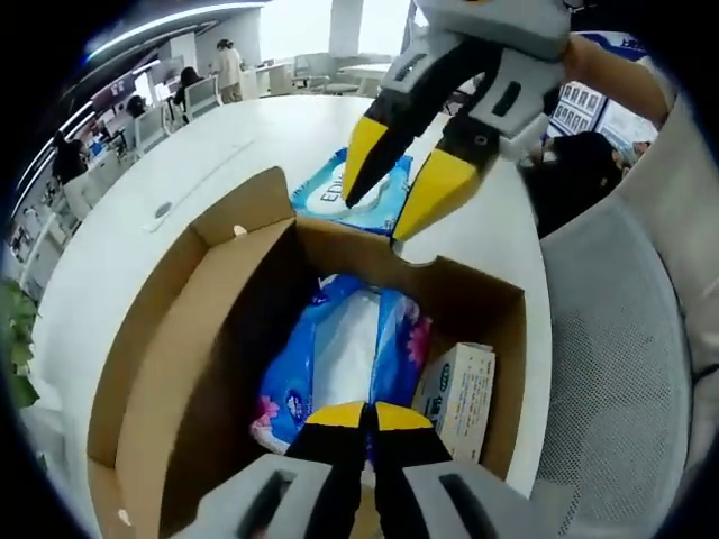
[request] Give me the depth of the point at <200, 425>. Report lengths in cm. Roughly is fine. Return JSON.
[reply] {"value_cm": 9}
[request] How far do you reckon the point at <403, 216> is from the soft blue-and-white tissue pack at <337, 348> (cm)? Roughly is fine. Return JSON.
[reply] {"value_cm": 8}
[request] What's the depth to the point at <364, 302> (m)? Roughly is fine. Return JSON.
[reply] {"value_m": 0.15}
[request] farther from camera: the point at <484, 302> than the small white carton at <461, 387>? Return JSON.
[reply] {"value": true}
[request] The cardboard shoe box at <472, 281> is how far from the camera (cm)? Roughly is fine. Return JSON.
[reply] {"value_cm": 13}
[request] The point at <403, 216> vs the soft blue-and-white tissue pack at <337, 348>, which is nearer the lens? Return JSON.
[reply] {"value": "point at <403, 216>"}
